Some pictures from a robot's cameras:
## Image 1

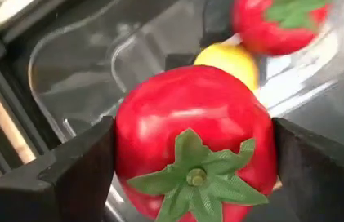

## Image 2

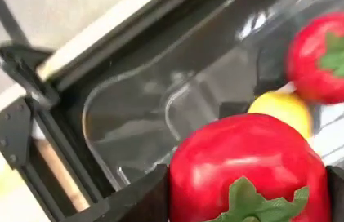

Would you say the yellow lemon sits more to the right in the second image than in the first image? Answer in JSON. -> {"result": "yes"}
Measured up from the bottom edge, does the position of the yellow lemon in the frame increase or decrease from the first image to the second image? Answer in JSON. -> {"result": "decrease"}
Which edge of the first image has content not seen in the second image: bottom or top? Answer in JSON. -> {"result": "bottom"}
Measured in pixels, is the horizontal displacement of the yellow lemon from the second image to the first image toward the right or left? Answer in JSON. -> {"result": "left"}
